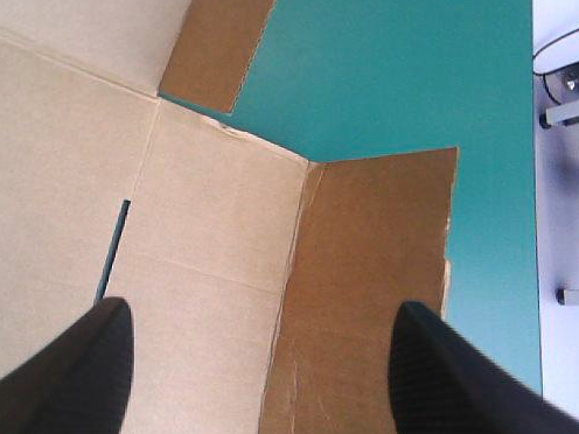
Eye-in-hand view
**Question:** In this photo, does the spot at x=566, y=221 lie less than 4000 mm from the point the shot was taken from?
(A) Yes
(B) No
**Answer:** A

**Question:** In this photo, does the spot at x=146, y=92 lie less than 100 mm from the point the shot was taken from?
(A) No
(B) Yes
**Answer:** A

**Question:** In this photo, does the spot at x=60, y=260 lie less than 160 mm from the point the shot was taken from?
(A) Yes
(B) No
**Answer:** B

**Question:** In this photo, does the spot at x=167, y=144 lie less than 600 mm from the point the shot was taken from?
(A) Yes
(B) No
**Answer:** A

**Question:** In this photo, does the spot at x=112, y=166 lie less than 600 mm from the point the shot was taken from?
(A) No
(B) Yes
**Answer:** B

